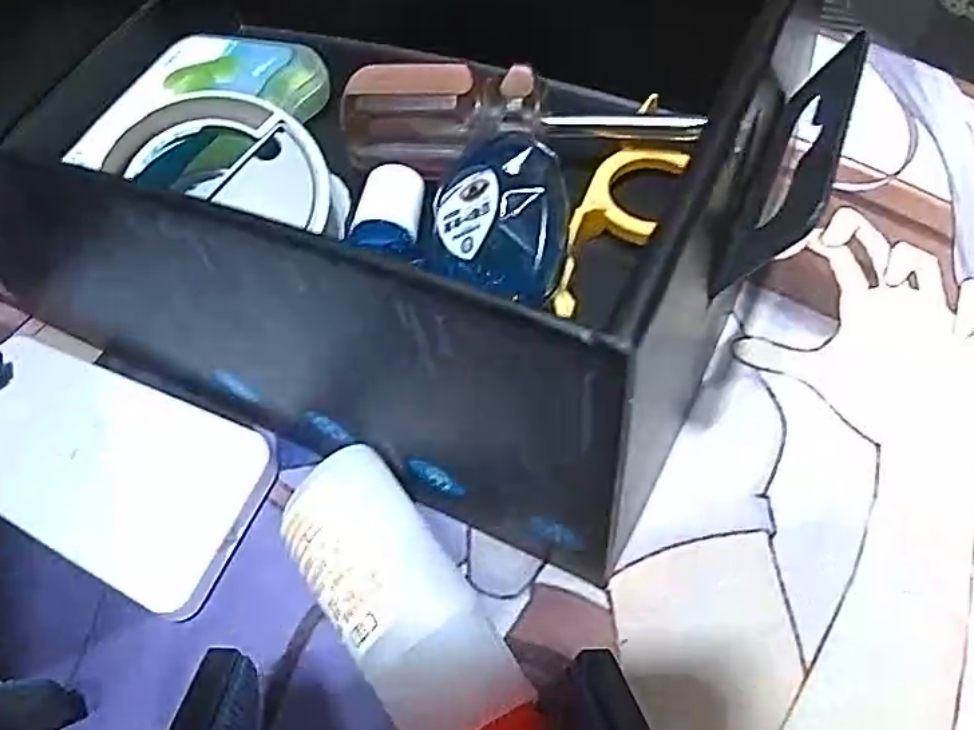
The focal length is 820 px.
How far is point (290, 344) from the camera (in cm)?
11.5
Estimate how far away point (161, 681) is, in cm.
14.5
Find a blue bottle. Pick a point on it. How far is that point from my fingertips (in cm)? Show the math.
Where the fingertips would meet: pixel (416, 696), depth ≈ 12.9 cm
Blue bottle: pixel (501, 215), depth ≈ 14.8 cm
Forward = object depth - fingertip depth = 14.8 - 12.9 = 1.9 cm
Right of the fingertips ≈ 1.6 cm
Down from the fingertips ≈ -8.4 cm
Total distance = sqrt(forward^2 + right^2 + down^2) = sqrt(1.9^2 + 1.6^2 + (-8.4)^2) = 8.8 cm
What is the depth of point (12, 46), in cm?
16.8
